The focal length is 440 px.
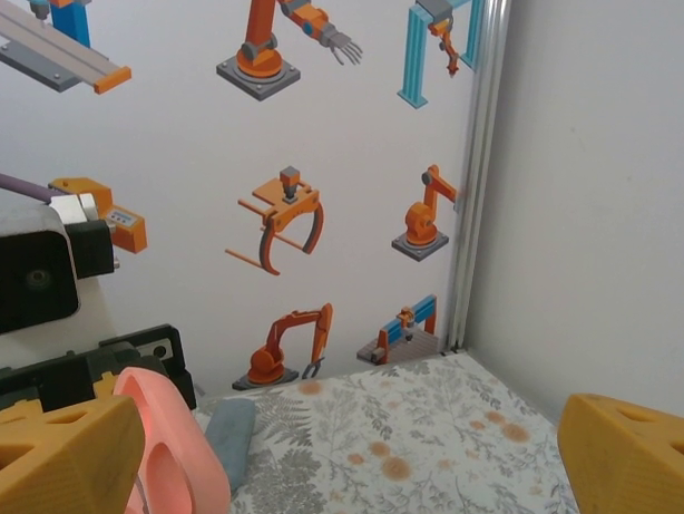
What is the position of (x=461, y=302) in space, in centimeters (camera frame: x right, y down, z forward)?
(25.1, 9.6, 91.7)

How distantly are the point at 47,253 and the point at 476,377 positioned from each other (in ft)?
2.491

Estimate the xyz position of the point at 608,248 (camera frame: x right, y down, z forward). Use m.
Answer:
(0.391, -0.013, 0.633)

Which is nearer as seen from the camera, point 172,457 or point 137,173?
point 172,457

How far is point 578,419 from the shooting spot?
0.286 feet

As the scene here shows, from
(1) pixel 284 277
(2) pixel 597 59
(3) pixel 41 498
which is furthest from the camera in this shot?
(1) pixel 284 277

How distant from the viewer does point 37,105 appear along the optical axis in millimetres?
578

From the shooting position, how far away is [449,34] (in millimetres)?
747

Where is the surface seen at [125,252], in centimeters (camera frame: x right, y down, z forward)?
(-33.1, -0.7, 67.2)

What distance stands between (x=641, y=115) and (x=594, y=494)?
64.7 cm

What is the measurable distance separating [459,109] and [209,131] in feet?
1.454

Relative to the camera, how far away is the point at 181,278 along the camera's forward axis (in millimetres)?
715

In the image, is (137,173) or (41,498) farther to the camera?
(137,173)

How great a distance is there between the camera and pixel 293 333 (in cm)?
82.2

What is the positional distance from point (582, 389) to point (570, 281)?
17.0cm

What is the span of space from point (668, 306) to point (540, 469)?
275 millimetres

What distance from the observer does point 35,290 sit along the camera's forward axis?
0.531 feet

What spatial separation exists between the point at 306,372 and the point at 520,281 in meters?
0.443

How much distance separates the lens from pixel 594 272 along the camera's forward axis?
0.661 m

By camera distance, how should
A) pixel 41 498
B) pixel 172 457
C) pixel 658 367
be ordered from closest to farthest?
pixel 41 498 < pixel 172 457 < pixel 658 367

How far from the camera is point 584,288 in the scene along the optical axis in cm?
68.0

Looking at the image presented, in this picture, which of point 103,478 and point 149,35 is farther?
point 149,35

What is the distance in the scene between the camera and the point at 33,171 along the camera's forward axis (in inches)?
23.58
